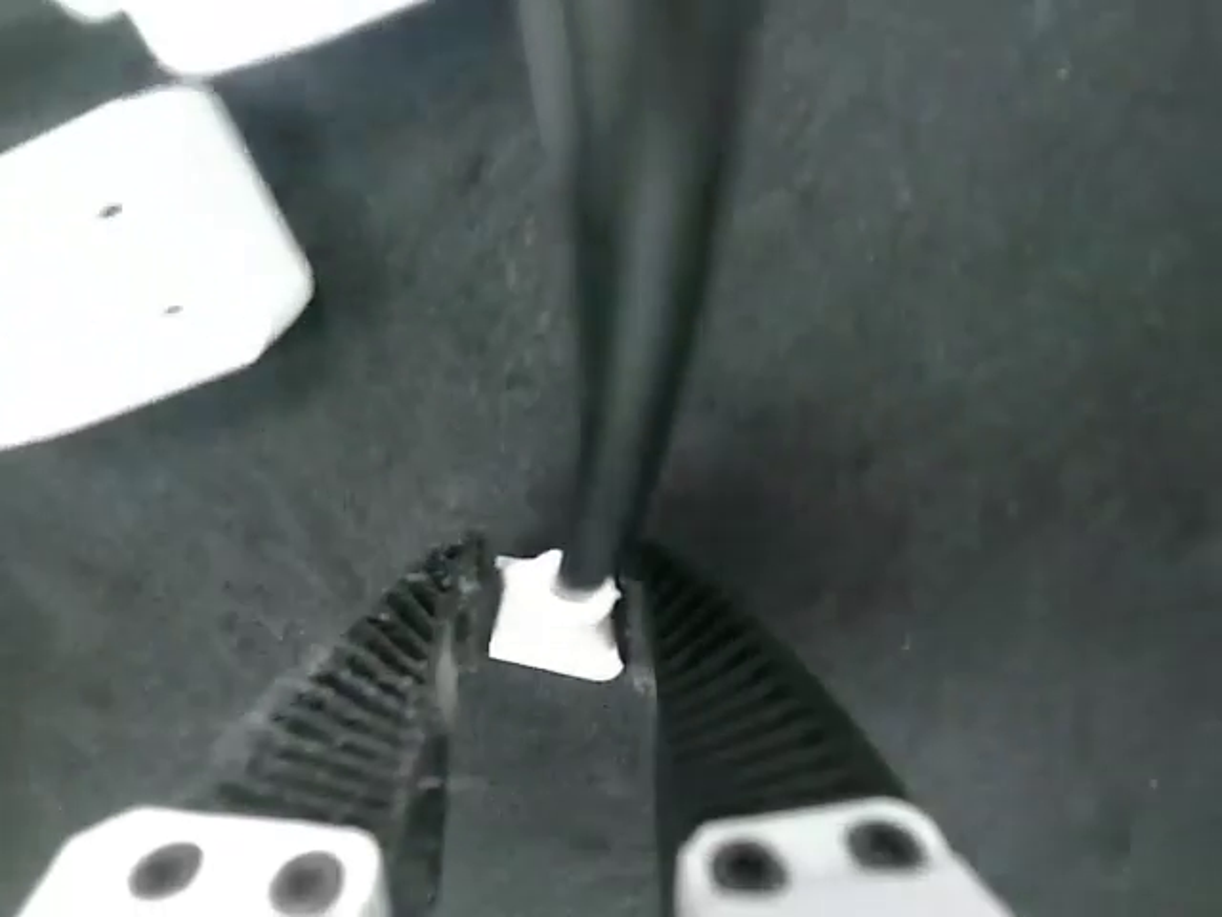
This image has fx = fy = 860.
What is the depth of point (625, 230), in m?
0.113
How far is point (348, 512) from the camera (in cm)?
13.6
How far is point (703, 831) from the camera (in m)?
0.078
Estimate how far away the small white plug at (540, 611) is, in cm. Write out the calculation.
Real size: about 1.6 cm
Edges: (498, 608), (610, 618)
Apparent size = sqrt((610 - 498)^2 + (618 - 608)^2) = 112 px
Distance = focal length * real size / apparent size = 860 * 1.6 / 112 = 12.3 cm
